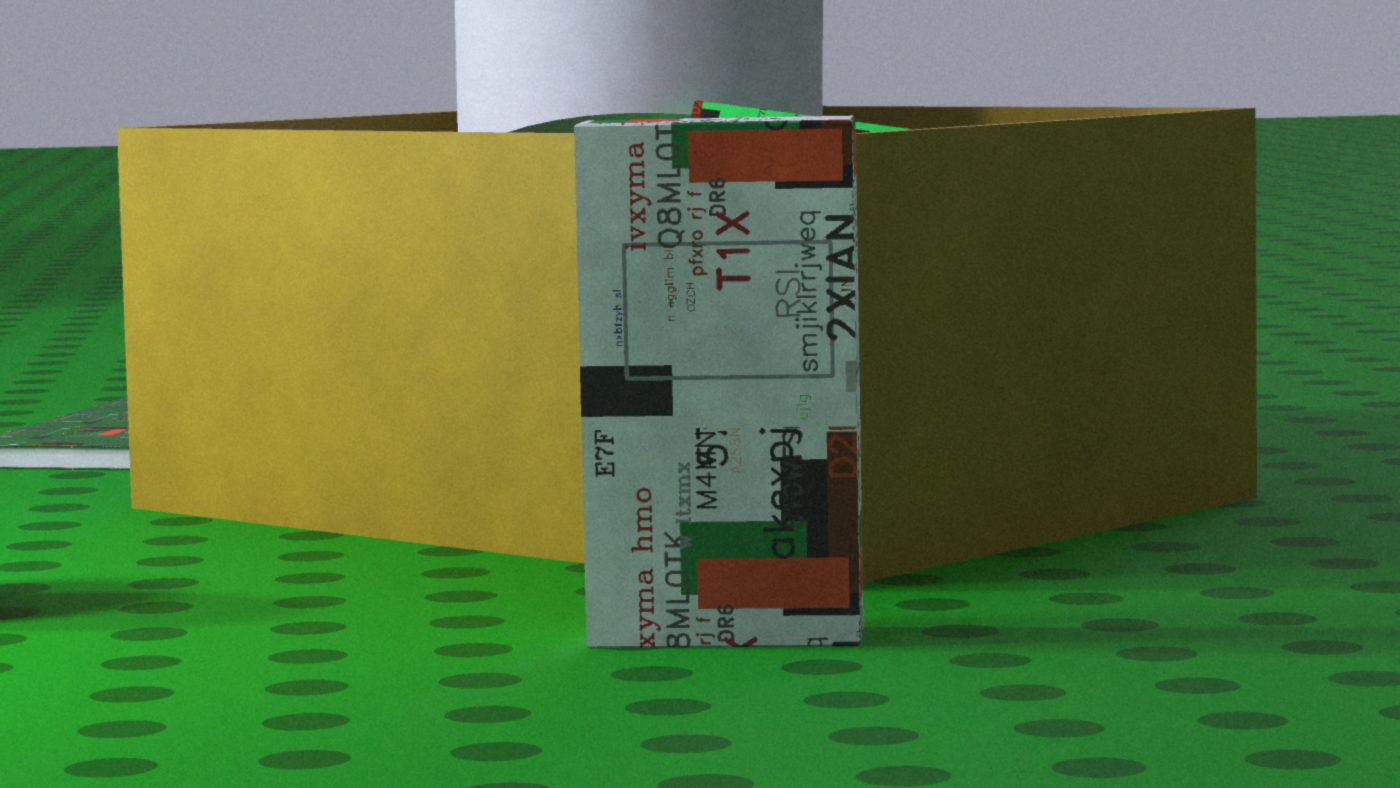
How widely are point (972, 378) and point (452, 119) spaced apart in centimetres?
41.9

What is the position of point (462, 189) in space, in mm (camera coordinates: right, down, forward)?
(-96, -83, 1441)

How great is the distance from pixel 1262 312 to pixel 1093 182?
1.028 meters

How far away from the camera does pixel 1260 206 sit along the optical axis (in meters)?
3.657

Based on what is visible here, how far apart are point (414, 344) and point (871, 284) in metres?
0.219

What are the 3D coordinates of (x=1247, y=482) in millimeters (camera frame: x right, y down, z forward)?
(238, 38, 1552)

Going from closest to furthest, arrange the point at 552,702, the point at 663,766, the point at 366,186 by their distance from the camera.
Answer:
the point at 663,766 → the point at 552,702 → the point at 366,186

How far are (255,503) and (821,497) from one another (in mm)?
403

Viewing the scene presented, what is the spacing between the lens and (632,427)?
3.996 feet

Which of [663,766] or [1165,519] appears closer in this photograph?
[663,766]

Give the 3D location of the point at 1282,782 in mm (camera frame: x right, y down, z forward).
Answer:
(163, 109, 998)

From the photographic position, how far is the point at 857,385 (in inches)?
48.20

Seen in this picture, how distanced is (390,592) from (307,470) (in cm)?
17.8

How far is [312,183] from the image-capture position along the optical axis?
1500 millimetres

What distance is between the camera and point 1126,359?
1.478 m

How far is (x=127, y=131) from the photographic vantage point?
62.08 inches

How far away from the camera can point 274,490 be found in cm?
153.4

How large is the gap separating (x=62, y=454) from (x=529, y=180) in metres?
0.422

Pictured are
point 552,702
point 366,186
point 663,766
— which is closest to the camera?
point 663,766

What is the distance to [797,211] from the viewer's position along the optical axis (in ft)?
3.955

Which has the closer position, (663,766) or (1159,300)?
(663,766)

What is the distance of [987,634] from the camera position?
1239 mm

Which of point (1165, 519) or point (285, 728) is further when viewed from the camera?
point (1165, 519)
